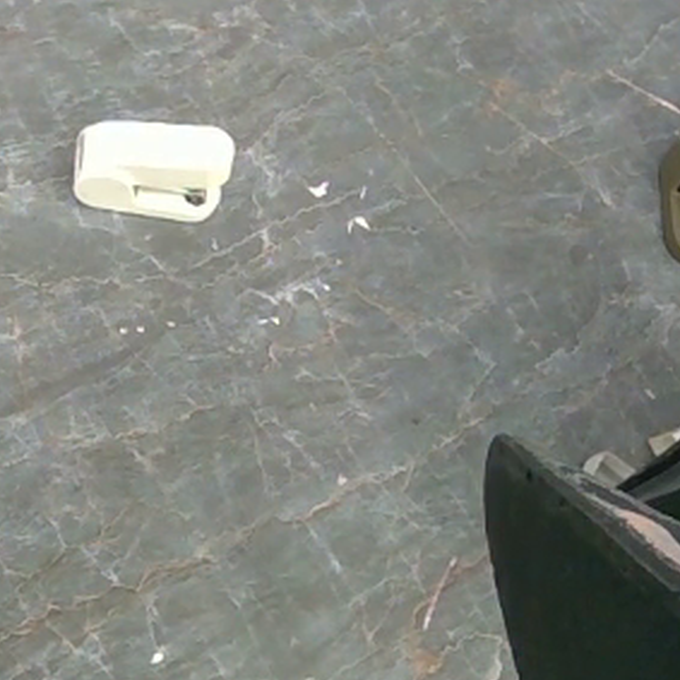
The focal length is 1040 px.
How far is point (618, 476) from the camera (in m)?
0.46
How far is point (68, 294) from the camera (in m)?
0.43
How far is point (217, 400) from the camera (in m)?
0.43
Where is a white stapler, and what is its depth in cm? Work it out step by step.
Location: (152, 166)
Endpoints: (78, 158), (226, 178)
Span in pixels = sqrt((226 - 78)^2 + (178 - 158)^2) = 149 px
Actual span ≈ 6.3 cm
Depth = focal length * actual span / span in pixels = 1040 * 6.3 / 149 = 44.0 cm
